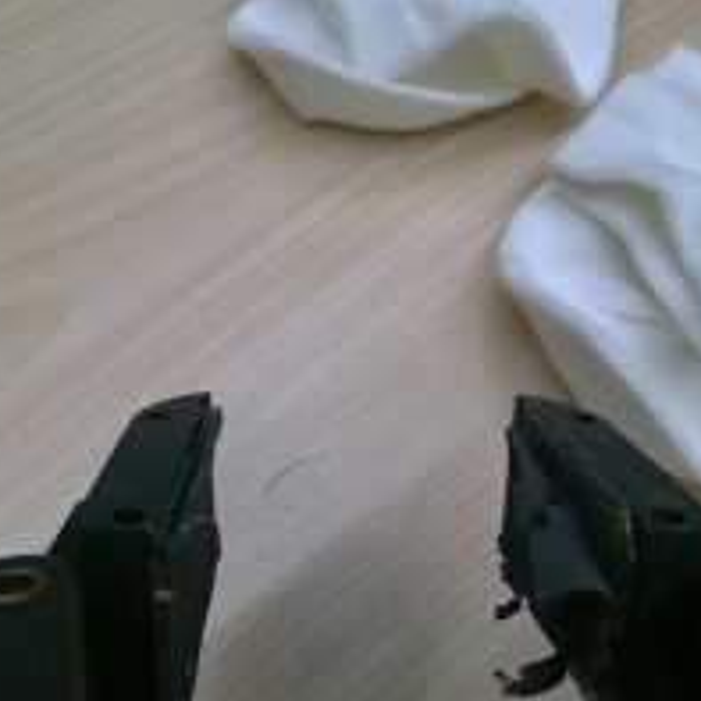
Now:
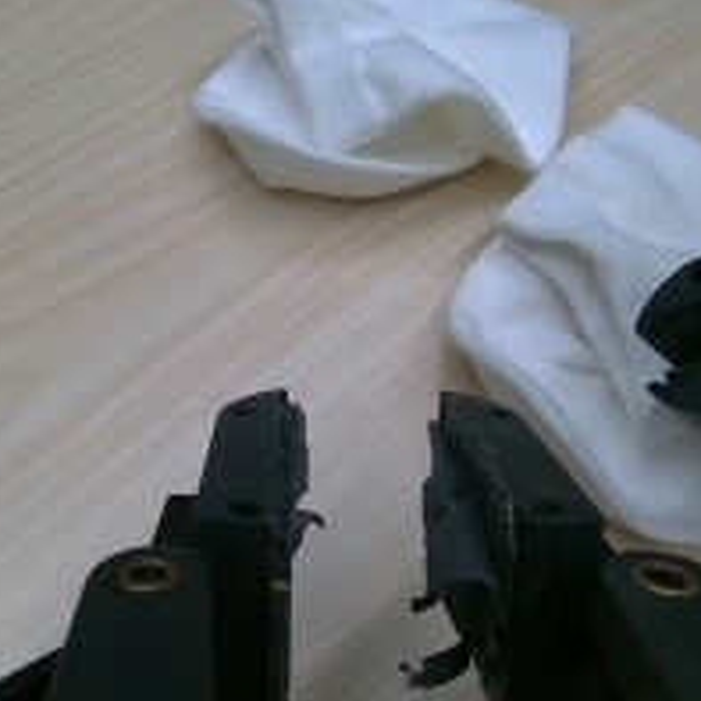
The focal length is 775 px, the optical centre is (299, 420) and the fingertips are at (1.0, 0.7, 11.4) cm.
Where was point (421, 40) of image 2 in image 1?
out of view
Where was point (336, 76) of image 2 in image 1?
[377, 1]
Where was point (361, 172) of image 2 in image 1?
[403, 101]
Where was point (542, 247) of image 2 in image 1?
[597, 189]
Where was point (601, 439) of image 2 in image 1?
[668, 389]
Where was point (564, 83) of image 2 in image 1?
[614, 16]
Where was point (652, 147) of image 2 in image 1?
out of view
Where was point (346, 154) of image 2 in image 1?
[389, 81]
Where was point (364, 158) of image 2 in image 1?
[408, 85]
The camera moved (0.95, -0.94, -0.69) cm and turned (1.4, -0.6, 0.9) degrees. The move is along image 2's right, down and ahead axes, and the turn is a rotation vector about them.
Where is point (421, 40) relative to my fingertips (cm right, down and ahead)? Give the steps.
In image 1: out of view, so can't triangulate
Depth by eye ≈ 19.9 cm
Right of the camera = (x − centre x) × depth ÷ focal length = (421 − 299) × 19.9 ÷ 775 = 3.1 cm
Down from the camera = (y − centre y) × depth ÷ focal length = (40 − 420) × 19.9 ÷ 775 = -9.8 cm
Offset = (right, down, depth) − fingertips = (3.1, -9.8, 19.9) − (1.0, 0.7, 11.4) = (2.1, -10.5, 8.5) cm
Is that point where the fingertips would close? no
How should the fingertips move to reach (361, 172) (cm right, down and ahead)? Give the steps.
In image 1: (403, 101)
Lens distortion: small
Without the rotation = (403, 101) rotated by (-1.4, 0.6, -0.9) degrees = (405, 121)
Disparity in y = 121 − 172 = -51 px
Pixels from centre = 121 − 420 = -299 px
Depth = (focal length × move down − pixels from centre × move ahead) ÷ disparity = (775 × (-0.94) − (-299) × (-0.69)) ÷ (-51) = (-728.5 − 206.31) ÷ (-51) = -934.81 ÷ (-51) = 18.3 cm
Right of the camera = (x − centre x) × depth ÷ focal length = (361 − 299) × 18.3 ÷ 775 = 1.5 cm
Down from the camera = (y − centre y) × depth ÷ focal length = (172 − 420) × 18.3 ÷ 775 = -5.9 cm
Offset = (right, down, depth) − fingertips = (1.5, -5.9, 18.3) − (1.0, 0.7, 11.4) = (0.5, -6.6, 6.9) cm
Is that point where the fingertips would close? no
